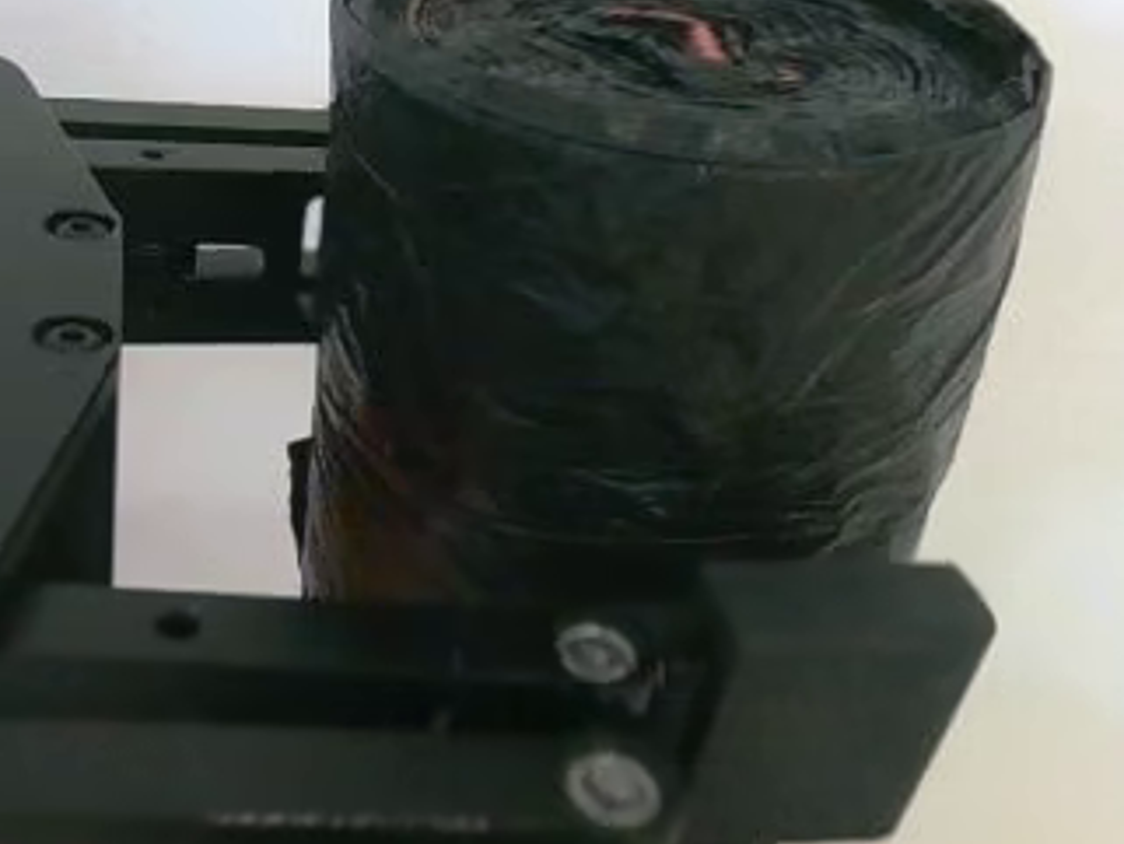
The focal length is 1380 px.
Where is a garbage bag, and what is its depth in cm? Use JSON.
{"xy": [670, 320], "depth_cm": 9.0}
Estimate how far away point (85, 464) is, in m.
0.08
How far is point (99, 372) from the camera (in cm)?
8.3
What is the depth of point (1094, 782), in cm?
23.8
